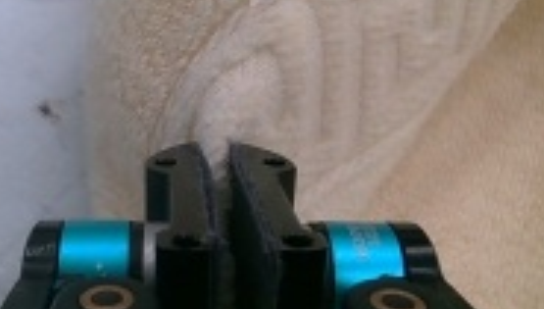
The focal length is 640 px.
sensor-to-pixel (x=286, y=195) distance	10.0 centimeters
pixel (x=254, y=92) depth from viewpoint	11.7 centimeters
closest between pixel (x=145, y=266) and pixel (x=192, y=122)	Pixel (x=145, y=266)
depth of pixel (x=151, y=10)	11.7 centimeters
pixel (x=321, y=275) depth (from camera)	8.1 centimeters
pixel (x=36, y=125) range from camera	14.4 centimeters
